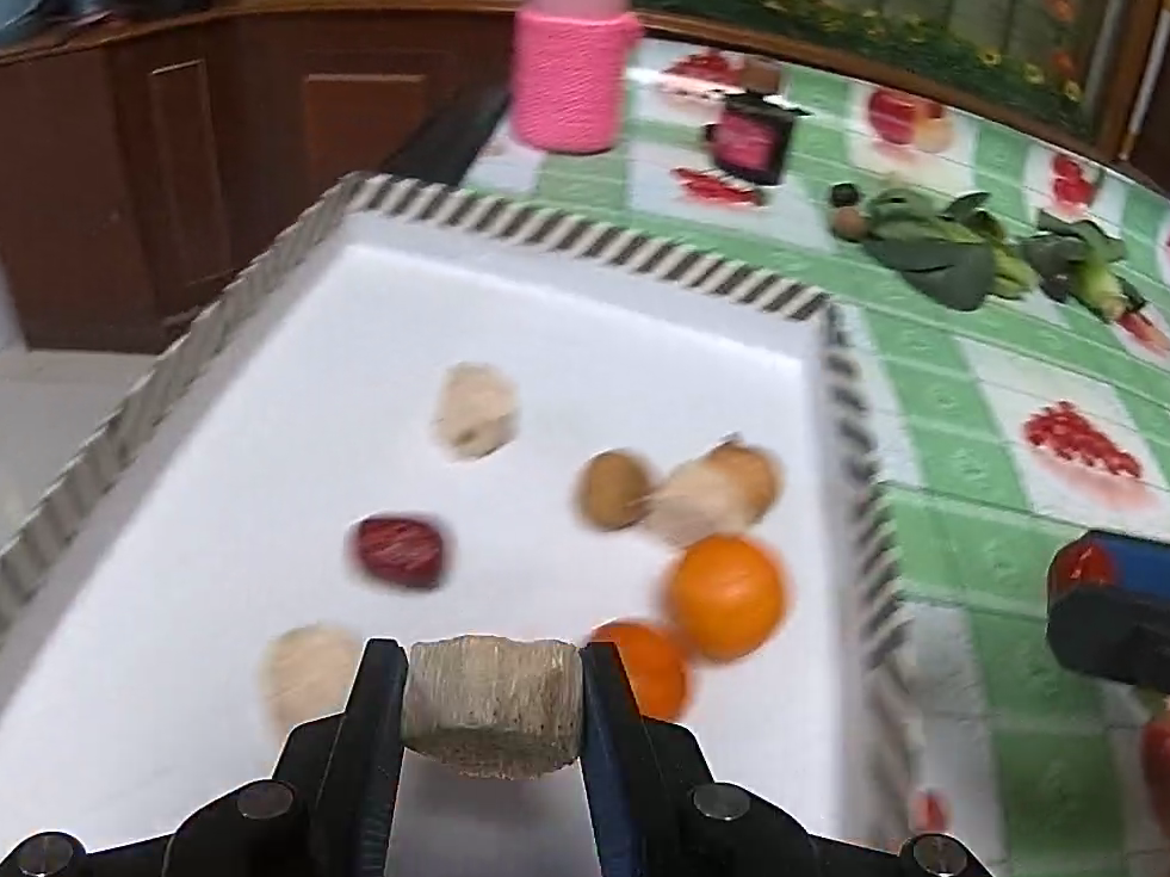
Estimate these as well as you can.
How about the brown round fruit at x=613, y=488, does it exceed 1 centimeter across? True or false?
True
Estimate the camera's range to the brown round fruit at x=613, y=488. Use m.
0.217
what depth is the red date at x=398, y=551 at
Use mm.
196
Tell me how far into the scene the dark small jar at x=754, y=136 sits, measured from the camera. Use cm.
45.0
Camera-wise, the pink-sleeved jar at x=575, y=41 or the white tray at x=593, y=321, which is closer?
white tray
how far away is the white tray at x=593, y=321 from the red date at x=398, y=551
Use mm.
159
